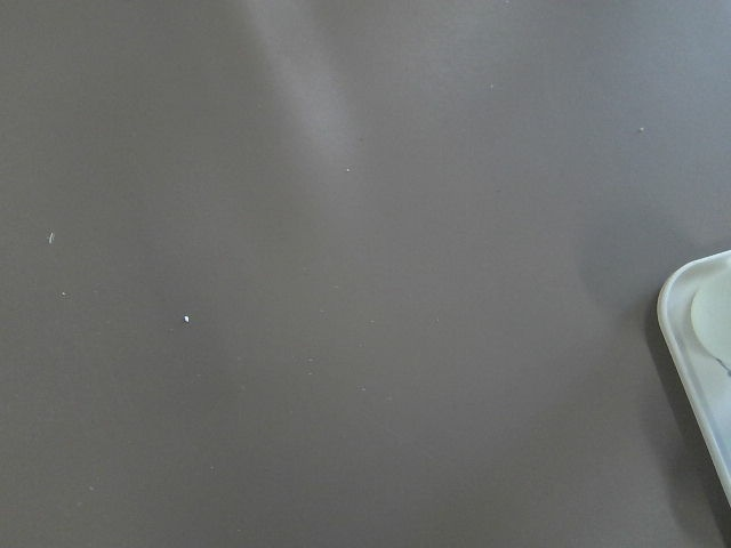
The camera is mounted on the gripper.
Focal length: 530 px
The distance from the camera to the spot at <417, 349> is 326 mm.
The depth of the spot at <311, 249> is 336 mm.
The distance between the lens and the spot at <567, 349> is 330 mm.
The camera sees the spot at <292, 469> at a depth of 309 mm.
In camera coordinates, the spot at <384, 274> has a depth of 335 mm.
